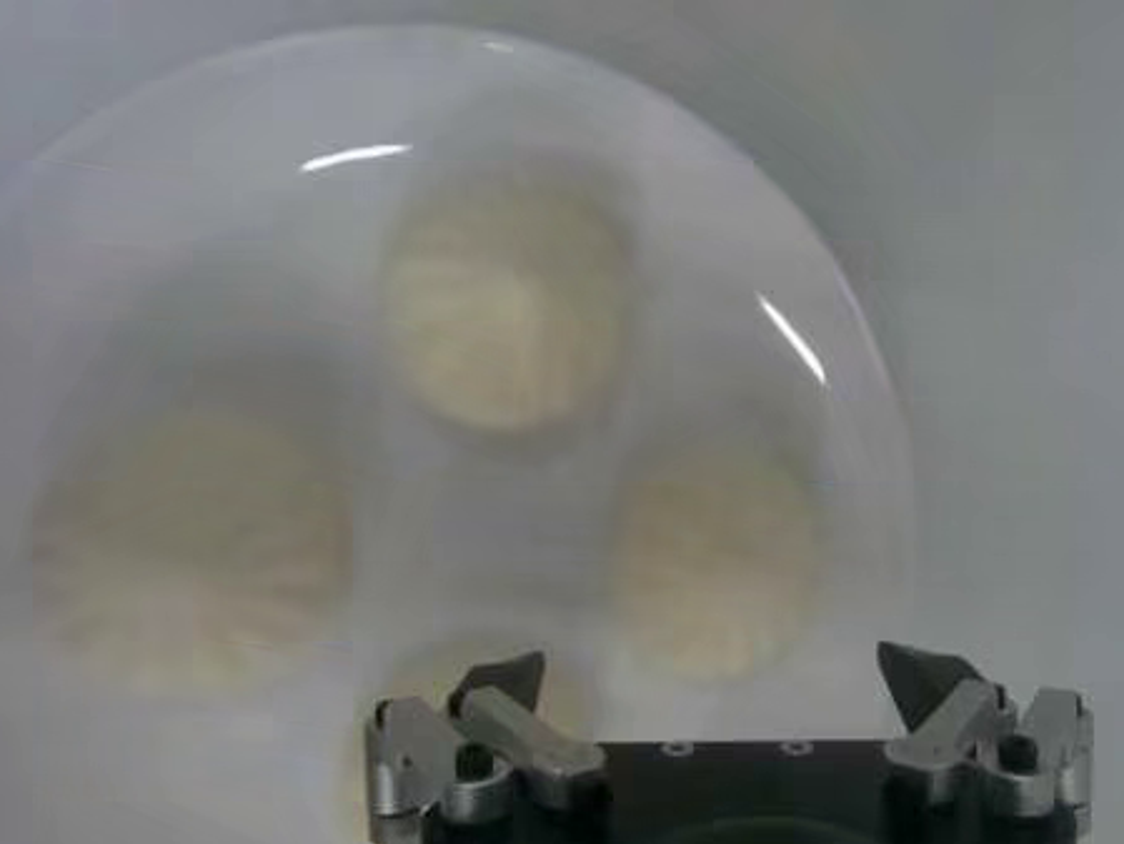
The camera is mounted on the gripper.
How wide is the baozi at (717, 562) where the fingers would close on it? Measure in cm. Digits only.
7.9
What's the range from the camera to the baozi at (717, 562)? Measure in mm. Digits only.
302
